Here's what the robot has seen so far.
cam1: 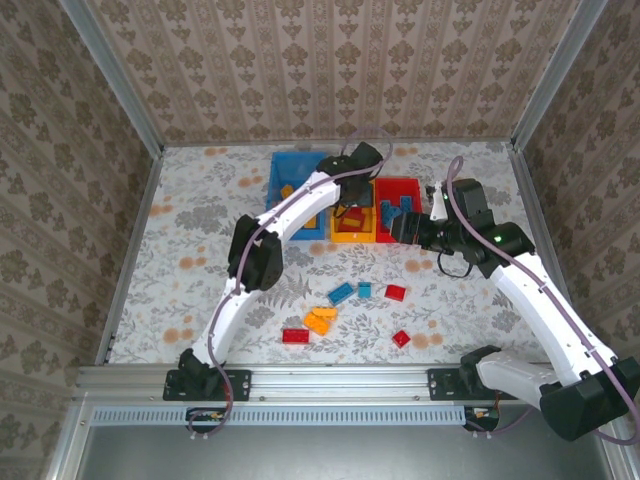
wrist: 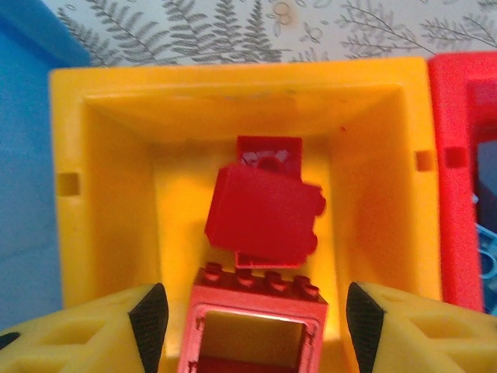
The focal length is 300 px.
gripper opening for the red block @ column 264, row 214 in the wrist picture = 40 mm.
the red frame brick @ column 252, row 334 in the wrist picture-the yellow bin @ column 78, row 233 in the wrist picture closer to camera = The yellow bin.
